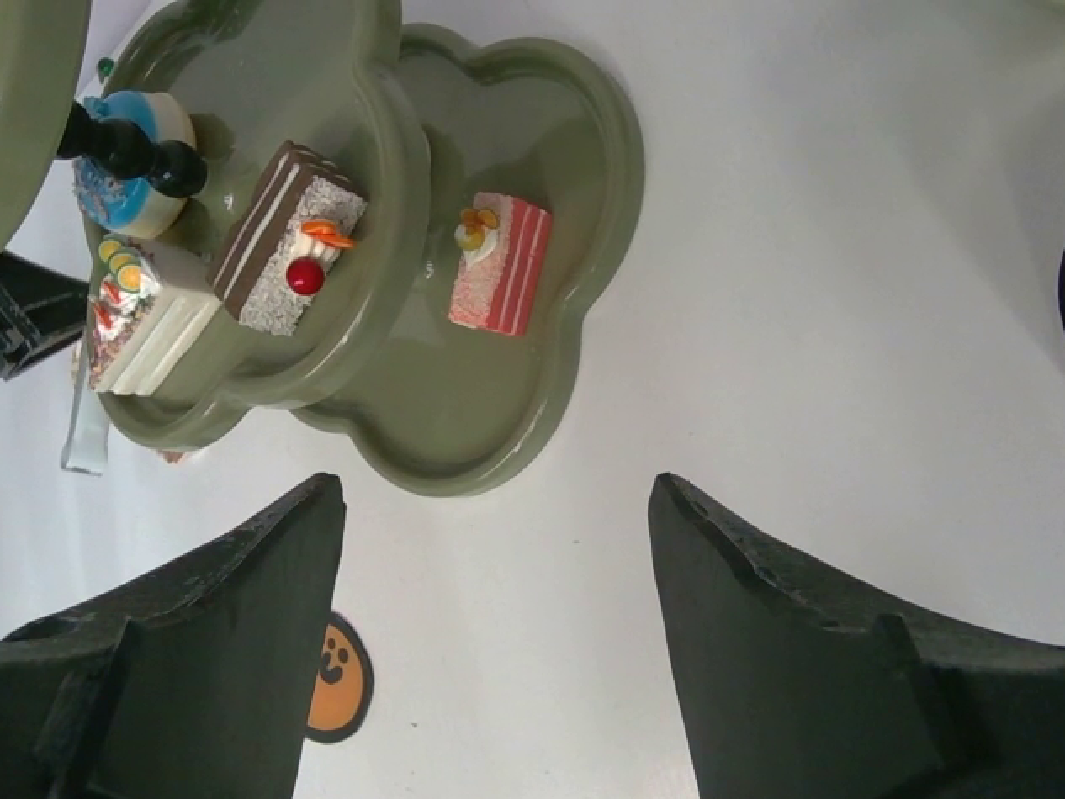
The span of the red toy cake slice at (505, 226) from edge to edge is 0.040 metres.
The span of the red toy cake slice at (505, 226) along its longest direction is 0.064 metres.
The red toy cake slice at (505, 226) appears at a camera distance of 0.347 metres.
Measured point to point, the red toy cake slice at (505, 226) and the blue-and-white round toy sweet at (133, 211) are 0.166 metres apart.
